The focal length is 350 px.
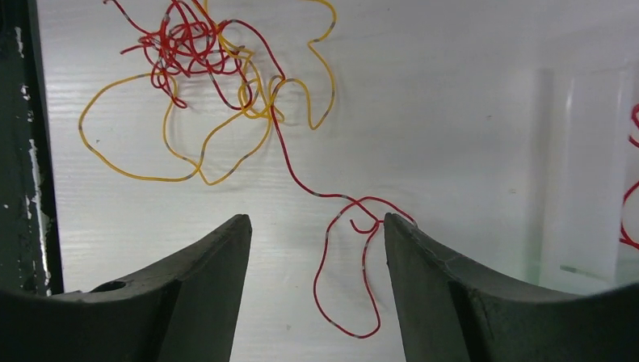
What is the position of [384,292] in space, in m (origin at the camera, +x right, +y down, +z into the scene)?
(0.039, 0.066, 0.208)

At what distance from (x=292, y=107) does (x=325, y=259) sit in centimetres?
9.2

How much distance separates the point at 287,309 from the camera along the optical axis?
8.47 inches

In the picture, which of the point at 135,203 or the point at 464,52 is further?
the point at 135,203

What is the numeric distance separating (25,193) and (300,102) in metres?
0.189

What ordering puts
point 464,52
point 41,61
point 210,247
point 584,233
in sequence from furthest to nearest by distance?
point 41,61
point 464,52
point 584,233
point 210,247

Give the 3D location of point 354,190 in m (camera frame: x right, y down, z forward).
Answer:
(0.020, 0.005, 0.204)

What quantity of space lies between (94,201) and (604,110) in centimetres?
28.0

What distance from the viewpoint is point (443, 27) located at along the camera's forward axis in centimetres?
19.0

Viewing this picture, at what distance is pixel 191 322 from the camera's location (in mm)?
82

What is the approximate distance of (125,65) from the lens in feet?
0.692

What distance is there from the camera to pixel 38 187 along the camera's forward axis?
22.4 cm

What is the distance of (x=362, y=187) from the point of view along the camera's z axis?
0.203 metres

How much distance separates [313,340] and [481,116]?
0.542 feet

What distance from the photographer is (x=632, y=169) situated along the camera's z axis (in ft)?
0.610

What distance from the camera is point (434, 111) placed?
0.195m

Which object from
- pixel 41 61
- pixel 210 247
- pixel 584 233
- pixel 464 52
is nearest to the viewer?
pixel 210 247

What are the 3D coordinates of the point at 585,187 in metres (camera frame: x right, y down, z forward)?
(0.120, 0.003, 0.157)

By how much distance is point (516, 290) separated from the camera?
69mm

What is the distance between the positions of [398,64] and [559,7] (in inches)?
3.45

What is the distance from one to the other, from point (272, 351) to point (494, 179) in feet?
0.554

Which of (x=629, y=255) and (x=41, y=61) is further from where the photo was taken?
(x=41, y=61)

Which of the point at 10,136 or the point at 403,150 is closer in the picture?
the point at 403,150
